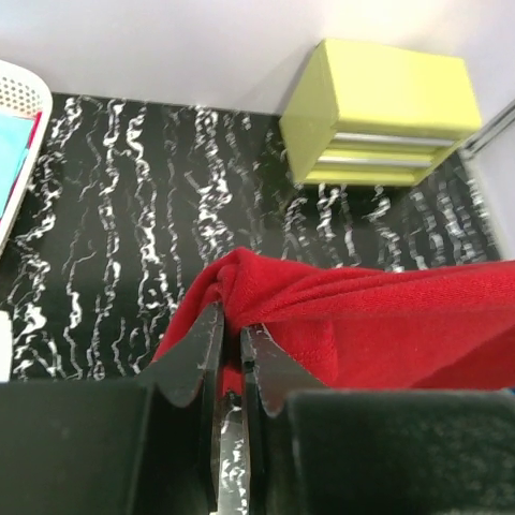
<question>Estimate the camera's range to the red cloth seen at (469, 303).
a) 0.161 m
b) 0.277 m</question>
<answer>a) 0.161 m</answer>
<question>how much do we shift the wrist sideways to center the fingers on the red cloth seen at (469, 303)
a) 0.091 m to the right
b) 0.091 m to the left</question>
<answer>a) 0.091 m to the right</answer>
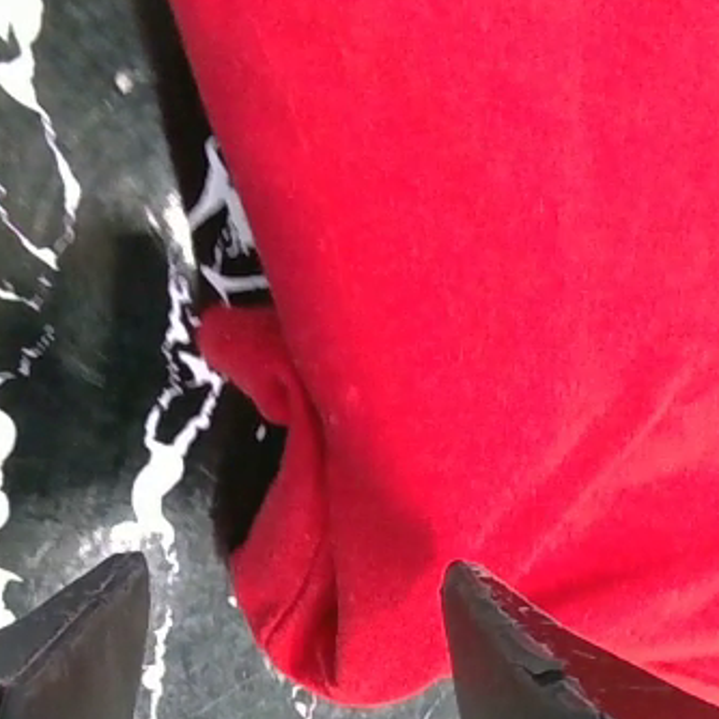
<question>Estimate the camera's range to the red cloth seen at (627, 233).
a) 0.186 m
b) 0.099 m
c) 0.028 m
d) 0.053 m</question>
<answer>a) 0.186 m</answer>
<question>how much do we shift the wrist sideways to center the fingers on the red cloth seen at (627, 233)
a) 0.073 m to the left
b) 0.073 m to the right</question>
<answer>b) 0.073 m to the right</answer>
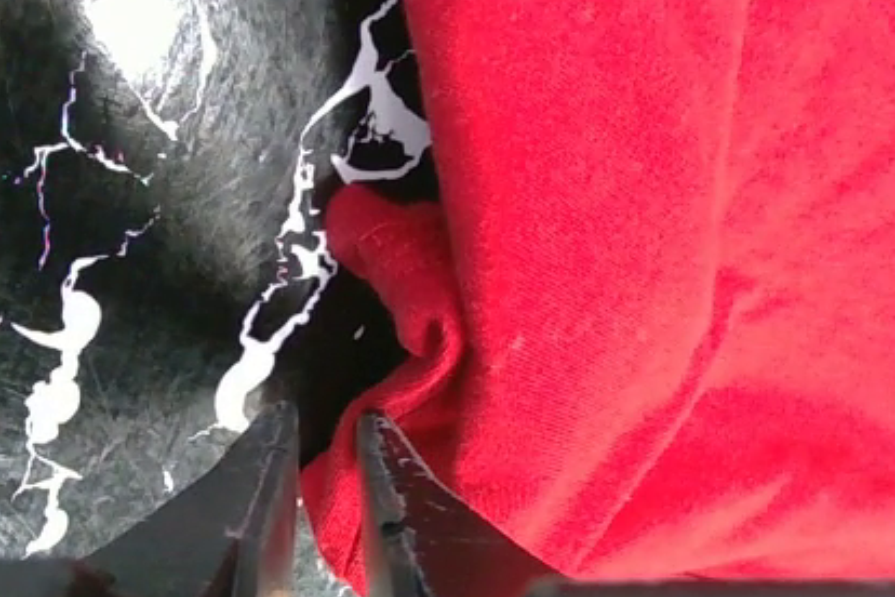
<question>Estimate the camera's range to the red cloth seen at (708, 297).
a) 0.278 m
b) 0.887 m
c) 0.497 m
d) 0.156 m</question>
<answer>d) 0.156 m</answer>
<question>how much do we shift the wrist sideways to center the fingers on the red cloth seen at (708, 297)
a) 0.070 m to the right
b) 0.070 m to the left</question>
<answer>a) 0.070 m to the right</answer>
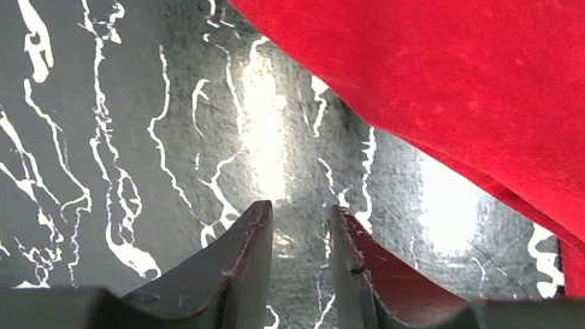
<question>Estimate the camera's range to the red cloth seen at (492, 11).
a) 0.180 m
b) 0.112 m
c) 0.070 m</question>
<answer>a) 0.180 m</answer>
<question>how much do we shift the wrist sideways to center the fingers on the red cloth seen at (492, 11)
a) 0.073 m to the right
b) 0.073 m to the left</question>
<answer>a) 0.073 m to the right</answer>
